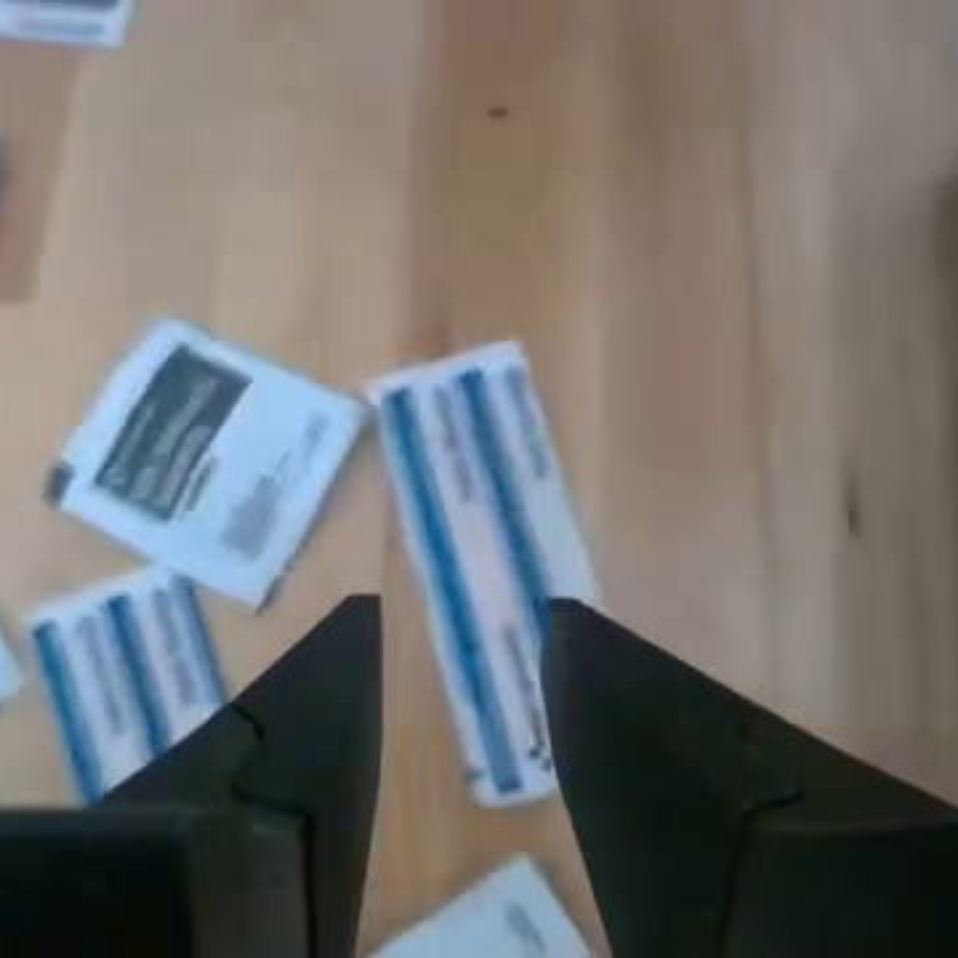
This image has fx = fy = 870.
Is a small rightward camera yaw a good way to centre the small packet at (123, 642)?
No.
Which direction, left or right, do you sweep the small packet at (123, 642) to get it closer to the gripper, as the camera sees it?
Right.
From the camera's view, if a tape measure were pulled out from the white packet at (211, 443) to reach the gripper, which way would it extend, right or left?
Right.
